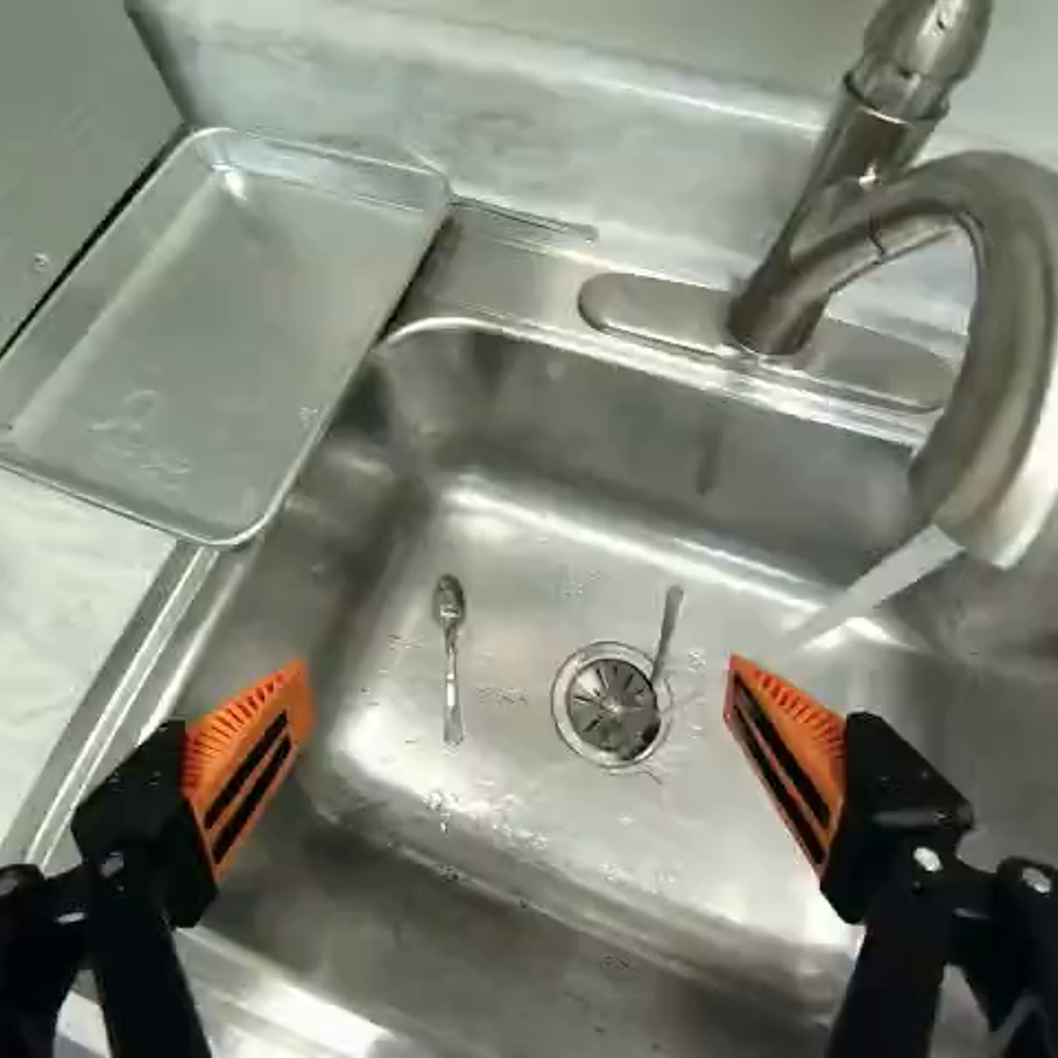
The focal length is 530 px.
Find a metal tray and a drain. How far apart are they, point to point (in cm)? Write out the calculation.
Metal tray: pixel (210, 331), depth ≈ 38.6 cm
Drain: pixel (609, 706), depth ≈ 50.7 cm
Offset across the image ≈ 44.2 cm
Depth offset = 50.7 - 38.6 = 12.1 cm
Total distance = sqrt(offset across the image^2 + depth offset^2) = sqrt(44.2^2 + 12.1^2) = 45.8 cm
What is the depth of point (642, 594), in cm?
52.7
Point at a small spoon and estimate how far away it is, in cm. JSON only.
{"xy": [452, 640], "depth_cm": 52.1}
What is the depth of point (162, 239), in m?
0.411
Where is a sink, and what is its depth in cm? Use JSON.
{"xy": [516, 532], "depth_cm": 54.4}
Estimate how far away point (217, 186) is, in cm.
43.2
